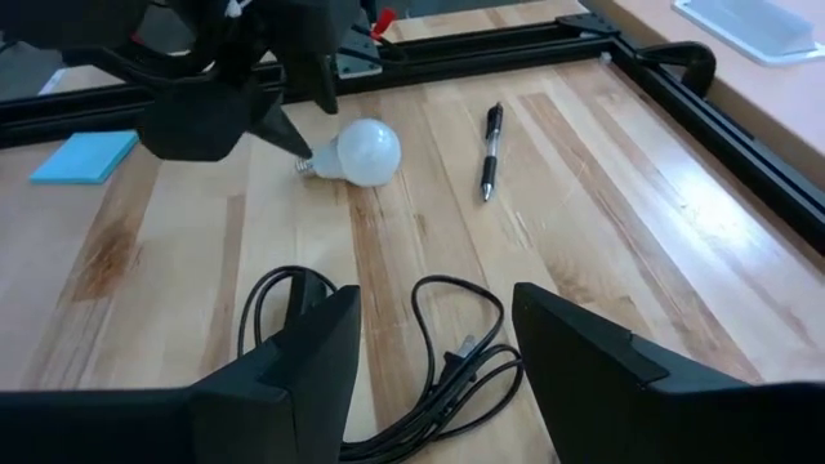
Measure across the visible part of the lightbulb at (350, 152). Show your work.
Actual size ≈ 5.0 cm
Edge pixels: (345, 178), (357, 120)
Apparent size = √((357 − 345)² + (178 − 120)²) = 59 px
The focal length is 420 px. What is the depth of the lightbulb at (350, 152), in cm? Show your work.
Depth = focal length × actual size ÷ apparent size = 420 × 5.0 ÷ 59 = 35.6 cm
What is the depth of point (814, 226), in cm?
30.7
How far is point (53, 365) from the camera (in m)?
0.283
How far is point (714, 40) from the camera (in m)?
0.505
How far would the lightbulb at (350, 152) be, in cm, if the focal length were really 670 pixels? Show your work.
Depth = focal length × actual size ÷ apparent size = 670 × 5.0 ÷ 59 = 56.8 cm
